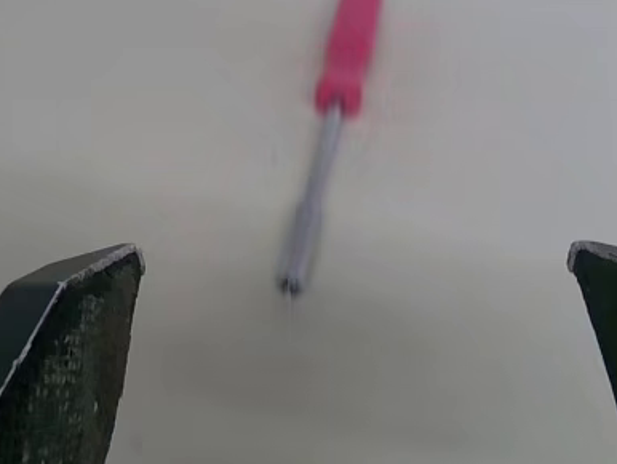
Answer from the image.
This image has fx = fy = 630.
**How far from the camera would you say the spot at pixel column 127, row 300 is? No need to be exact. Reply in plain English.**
Looking through the camera, the spot at pixel column 127, row 300 is about 9 centimetres away.

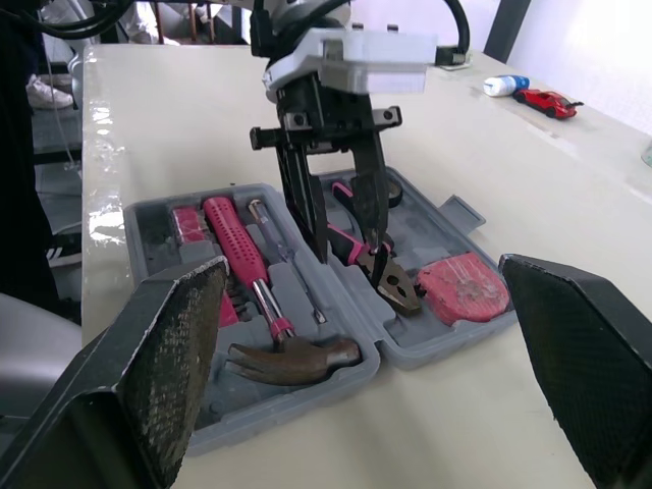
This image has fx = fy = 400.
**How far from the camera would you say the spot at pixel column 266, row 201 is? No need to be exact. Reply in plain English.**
Looking through the camera, the spot at pixel column 266, row 201 is about 34 centimetres away.

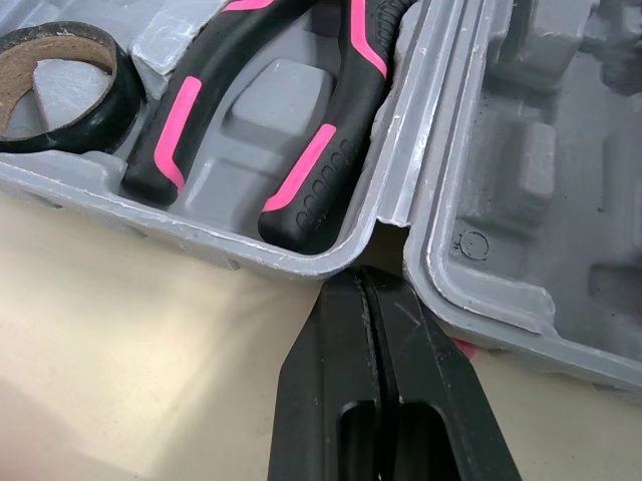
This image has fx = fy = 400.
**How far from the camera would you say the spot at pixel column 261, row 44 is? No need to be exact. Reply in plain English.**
Looking through the camera, the spot at pixel column 261, row 44 is about 11 centimetres away.

